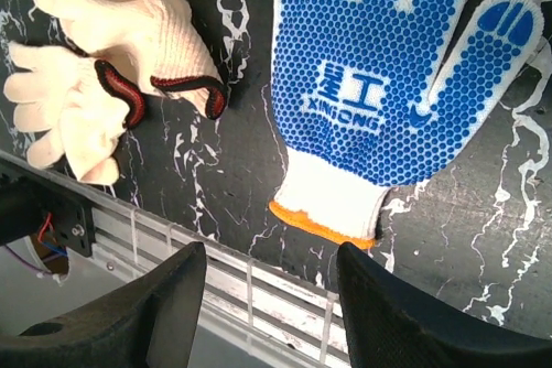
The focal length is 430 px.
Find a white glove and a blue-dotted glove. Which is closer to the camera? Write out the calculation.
White glove: pixel (117, 10), depth ≈ 29.0 cm
Blue-dotted glove: pixel (377, 112), depth ≈ 23.7 cm
Comparison: 23.7 < 29.0
Answer: blue-dotted glove
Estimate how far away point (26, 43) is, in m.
0.417
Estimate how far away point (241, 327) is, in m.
0.369
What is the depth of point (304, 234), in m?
0.300
